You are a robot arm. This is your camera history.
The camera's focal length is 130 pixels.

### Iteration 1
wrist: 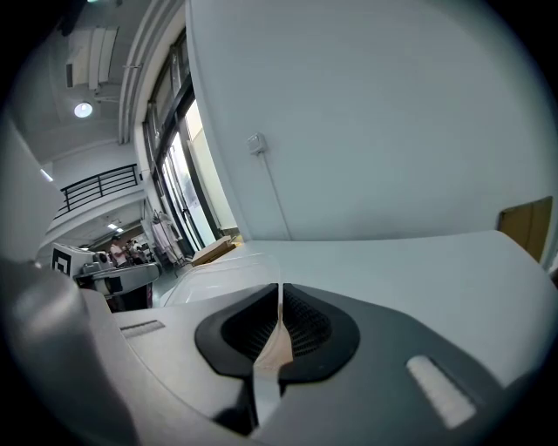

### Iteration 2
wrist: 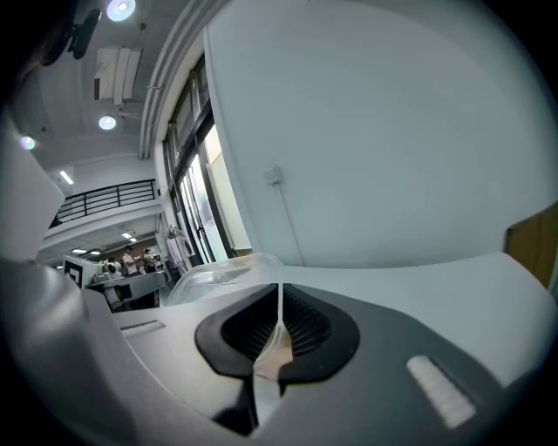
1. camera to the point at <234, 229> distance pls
Seen from the camera, the point at <234, 229> lies at a depth of 171.7cm.
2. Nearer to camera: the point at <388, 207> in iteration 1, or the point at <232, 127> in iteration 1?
Weighing the point at <388, 207> in iteration 1 against the point at <232, 127> in iteration 1 for camera distance, the nearer is the point at <388, 207> in iteration 1.
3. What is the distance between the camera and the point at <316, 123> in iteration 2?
From the lens, the point at <316, 123> in iteration 2 is about 50.0cm away.
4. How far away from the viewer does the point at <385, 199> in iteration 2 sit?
The distance between the lens and the point at <385, 199> in iteration 2 is 41.9cm.
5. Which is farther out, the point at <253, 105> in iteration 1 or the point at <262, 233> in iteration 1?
When the point at <253, 105> in iteration 1 and the point at <262, 233> in iteration 1 are compared by camera distance, the farther is the point at <262, 233> in iteration 1.
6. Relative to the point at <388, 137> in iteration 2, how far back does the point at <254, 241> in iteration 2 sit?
From the viewpoint, the point at <254, 241> in iteration 2 is farther than the point at <388, 137> in iteration 2 by approximately 56.1cm.
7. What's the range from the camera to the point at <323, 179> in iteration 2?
From the lens, the point at <323, 179> in iteration 2 is about 55.2cm away.
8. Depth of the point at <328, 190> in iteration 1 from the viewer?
The camera sees the point at <328, 190> in iteration 1 at a depth of 51.5cm.
